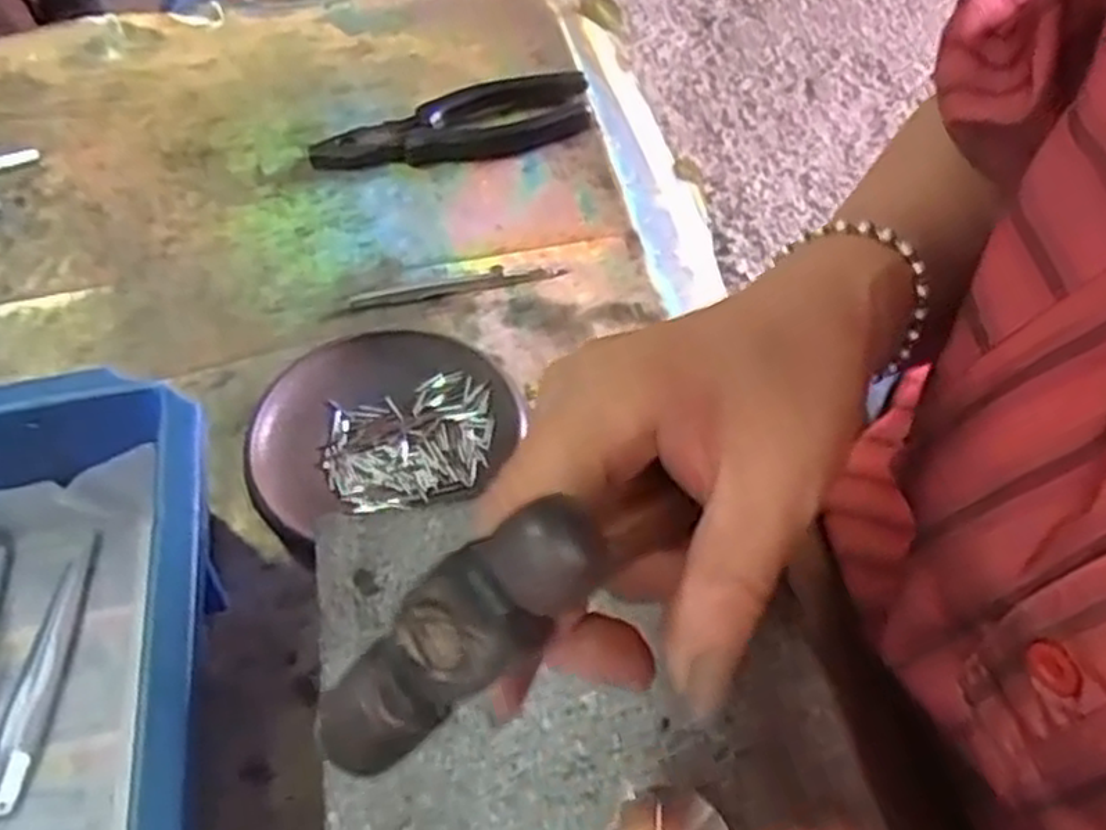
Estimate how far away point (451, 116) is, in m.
0.514
